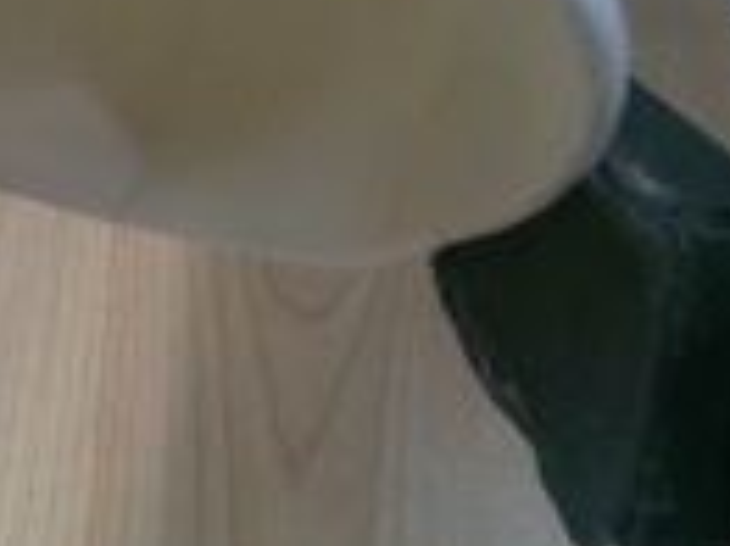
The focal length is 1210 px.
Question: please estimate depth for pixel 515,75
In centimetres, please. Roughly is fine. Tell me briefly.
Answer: Along the camera's viewing axis, pixel 515,75 is 8 cm out.

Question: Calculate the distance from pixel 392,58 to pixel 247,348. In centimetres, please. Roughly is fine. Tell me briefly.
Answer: Pixel 392,58 and pixel 247,348 are 14 cm apart.

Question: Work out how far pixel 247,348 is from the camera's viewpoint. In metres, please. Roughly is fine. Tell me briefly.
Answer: In camera coordinates, pixel 247,348 has a depth of 0.21 m.

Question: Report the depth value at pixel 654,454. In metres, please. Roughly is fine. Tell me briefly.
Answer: Seen from the camera, pixel 654,454 lies at a depth of 0.09 m.

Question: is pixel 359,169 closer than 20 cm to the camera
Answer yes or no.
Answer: yes

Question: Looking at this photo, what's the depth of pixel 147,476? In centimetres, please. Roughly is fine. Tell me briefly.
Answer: In this image, the depth of pixel 147,476 is roughly 19 cm.

